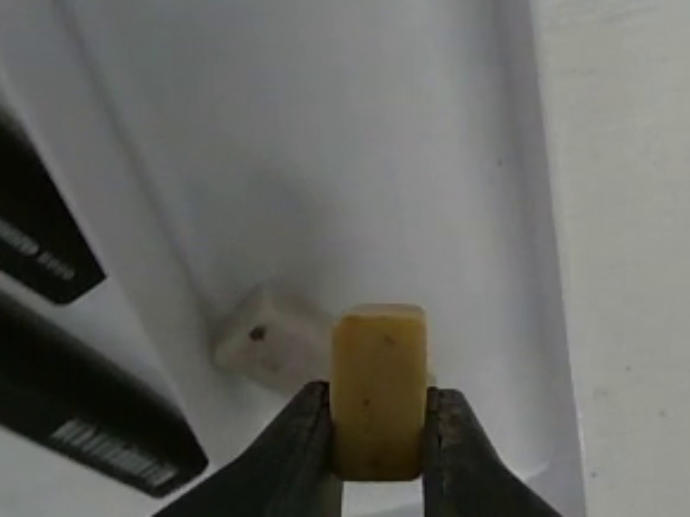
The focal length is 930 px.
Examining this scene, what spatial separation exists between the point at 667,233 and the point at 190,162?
0.358 feet

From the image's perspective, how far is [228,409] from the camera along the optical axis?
0.786ft

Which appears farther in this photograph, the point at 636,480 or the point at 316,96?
the point at 636,480

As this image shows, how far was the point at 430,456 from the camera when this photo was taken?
110 mm

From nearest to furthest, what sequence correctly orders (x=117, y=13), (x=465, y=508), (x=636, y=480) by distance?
(x=465, y=508) → (x=117, y=13) → (x=636, y=480)

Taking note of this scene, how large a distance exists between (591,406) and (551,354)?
0.087 feet

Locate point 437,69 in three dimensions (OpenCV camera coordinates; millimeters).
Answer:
(18, -37, 183)

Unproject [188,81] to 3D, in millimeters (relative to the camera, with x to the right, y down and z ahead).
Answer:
(-29, -33, 182)

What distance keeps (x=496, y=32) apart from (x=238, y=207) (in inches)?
2.55

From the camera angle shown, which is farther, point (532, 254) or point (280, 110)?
point (532, 254)

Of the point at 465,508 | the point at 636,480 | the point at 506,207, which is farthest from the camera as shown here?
the point at 636,480

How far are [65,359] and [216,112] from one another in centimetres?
7.0

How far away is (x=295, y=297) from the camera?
217mm

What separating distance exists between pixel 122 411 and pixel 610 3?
0.14 metres

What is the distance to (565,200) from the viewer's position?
0.21 metres

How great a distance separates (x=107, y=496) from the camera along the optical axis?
26.0cm

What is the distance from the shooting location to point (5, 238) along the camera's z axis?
0.607ft

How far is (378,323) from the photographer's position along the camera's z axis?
13.6cm

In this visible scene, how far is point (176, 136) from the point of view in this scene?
0.621ft

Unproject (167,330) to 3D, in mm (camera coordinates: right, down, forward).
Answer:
(-40, 17, 216)

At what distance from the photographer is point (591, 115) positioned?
192 mm

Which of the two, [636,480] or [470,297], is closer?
[470,297]

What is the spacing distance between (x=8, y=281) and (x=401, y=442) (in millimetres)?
113
